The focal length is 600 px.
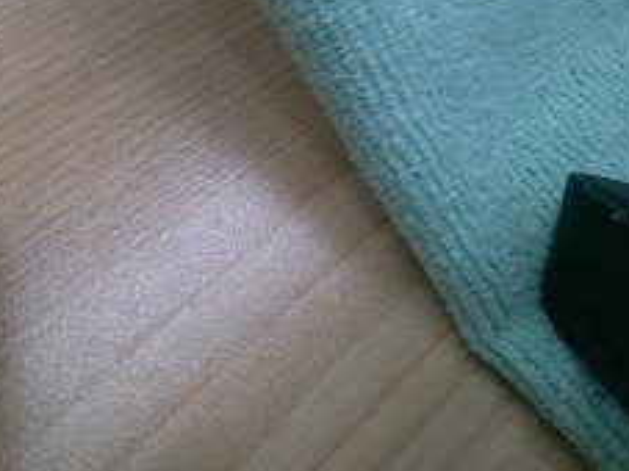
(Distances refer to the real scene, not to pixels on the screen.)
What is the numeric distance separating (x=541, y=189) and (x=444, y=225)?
0.019 m

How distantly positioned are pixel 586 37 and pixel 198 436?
0.311 ft

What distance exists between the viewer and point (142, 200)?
0.100 meters

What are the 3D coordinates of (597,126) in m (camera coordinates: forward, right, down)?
(0.107, 0.046, -0.018)

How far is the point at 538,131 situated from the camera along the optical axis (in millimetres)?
105

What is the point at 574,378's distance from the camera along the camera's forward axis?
0.090 m

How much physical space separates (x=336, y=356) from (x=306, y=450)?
0.015m

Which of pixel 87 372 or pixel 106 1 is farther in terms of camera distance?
pixel 106 1

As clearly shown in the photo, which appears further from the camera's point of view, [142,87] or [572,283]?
[142,87]

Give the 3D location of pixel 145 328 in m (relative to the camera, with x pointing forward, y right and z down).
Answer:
(0.093, -0.027, 0.015)

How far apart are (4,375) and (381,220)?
66 mm

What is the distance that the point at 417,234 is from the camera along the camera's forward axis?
0.094 m

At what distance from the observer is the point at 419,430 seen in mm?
96

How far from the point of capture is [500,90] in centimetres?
10.5

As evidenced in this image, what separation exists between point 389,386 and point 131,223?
0.049 metres

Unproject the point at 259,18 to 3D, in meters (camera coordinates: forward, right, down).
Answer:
(0.118, -0.011, -0.043)

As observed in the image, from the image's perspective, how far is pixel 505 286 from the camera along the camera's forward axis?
0.304 feet

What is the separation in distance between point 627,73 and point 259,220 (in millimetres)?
69

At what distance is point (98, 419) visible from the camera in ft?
0.286

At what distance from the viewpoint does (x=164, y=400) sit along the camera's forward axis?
9.0 centimetres
